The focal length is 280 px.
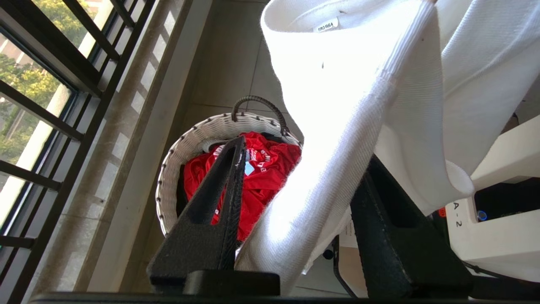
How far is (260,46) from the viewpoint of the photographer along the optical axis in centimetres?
124.8

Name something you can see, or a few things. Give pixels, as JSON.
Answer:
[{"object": "small white neck label", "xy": [325, 26]}, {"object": "round white woven laundry basket", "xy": [185, 147]}, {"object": "red garment", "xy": [257, 177]}]
